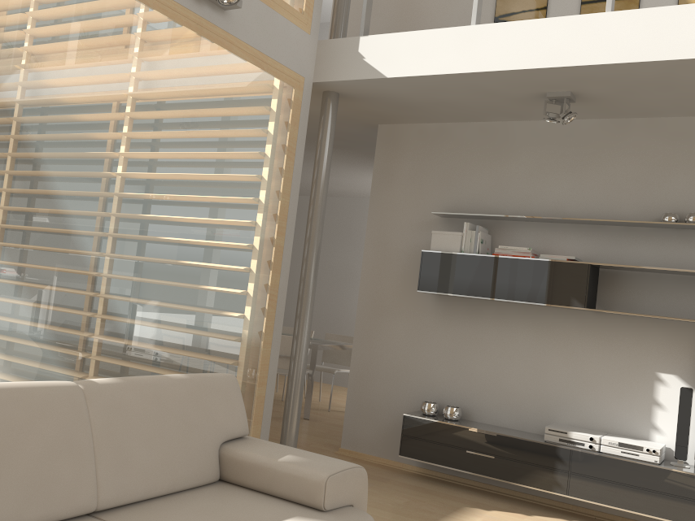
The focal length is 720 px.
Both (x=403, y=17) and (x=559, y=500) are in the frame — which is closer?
(x=559, y=500)

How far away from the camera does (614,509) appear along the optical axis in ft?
15.7

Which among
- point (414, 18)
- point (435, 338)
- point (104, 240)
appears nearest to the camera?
point (104, 240)

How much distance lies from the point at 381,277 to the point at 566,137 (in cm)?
176

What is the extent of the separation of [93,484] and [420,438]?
3150mm

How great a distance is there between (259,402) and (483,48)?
8.70 ft

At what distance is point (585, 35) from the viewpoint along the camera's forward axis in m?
4.09

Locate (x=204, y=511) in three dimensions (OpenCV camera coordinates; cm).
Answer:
(-51, 89, 257)

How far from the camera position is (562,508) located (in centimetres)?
492

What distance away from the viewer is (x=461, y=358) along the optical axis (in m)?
5.41

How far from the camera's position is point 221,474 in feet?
9.76

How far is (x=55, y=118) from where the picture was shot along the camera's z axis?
3.22 metres

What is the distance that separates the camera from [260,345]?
470 centimetres

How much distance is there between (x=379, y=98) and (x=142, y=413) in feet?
10.6

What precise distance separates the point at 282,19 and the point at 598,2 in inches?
90.2

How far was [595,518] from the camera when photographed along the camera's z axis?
15.7 feet

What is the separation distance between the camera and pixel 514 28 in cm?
430

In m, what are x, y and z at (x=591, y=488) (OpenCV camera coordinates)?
(1.53, 1.44, 4.59)

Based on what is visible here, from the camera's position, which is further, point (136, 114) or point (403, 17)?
point (403, 17)

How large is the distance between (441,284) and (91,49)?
114 inches

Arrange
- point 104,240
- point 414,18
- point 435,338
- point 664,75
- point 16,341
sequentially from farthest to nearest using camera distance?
point 414,18
point 435,338
point 664,75
point 104,240
point 16,341

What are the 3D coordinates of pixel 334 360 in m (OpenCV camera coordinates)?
(-0.15, 1.16, 8.38)
